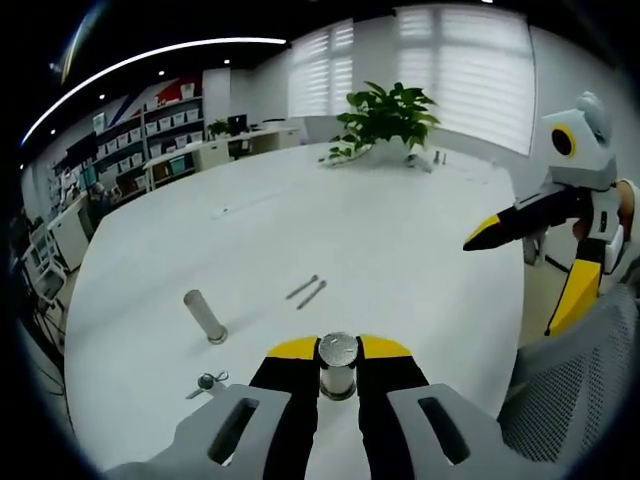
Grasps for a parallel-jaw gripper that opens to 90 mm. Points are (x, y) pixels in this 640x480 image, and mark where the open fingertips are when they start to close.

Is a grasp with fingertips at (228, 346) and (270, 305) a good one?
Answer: No

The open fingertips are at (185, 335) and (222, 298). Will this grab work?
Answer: Yes

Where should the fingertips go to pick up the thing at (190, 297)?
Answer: [[189, 329], [221, 307]]

